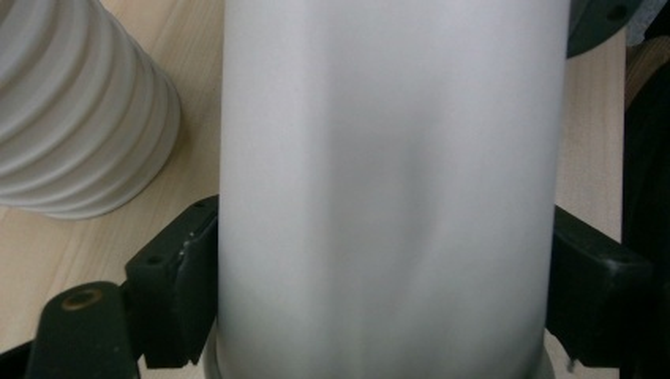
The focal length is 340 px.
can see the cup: yes
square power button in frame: no
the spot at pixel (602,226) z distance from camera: 140 mm
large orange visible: no
